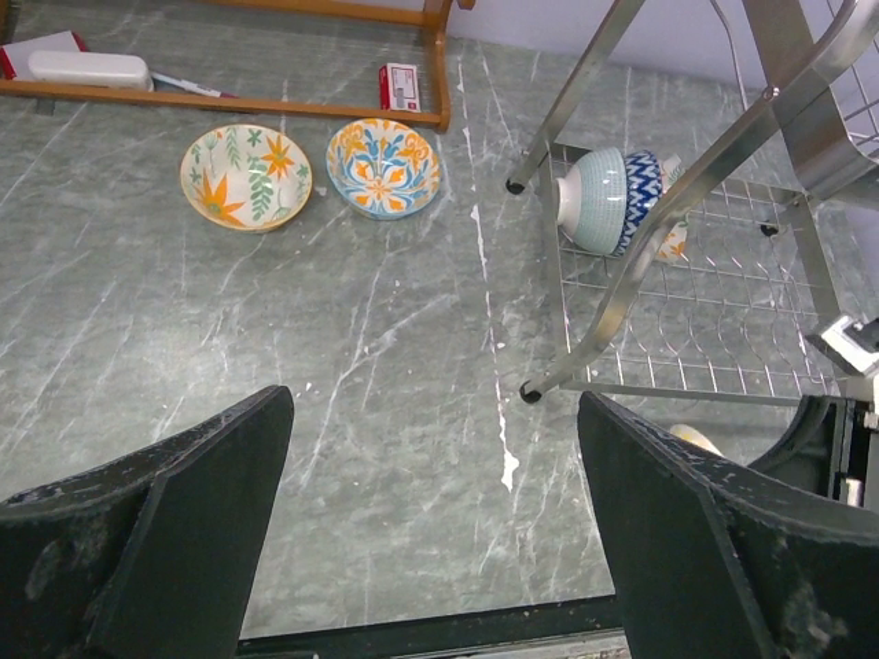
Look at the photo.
Would you mind estimating how wide the small red box at pixel (398, 78) is? No need to be exact. roughly 4 cm
Report the depth value at the small red box at pixel (398, 78). No need to be exact. roughly 64 cm
What is the depth value of the rack leg at pixel (618, 24)? No need to be exact. roughly 44 cm
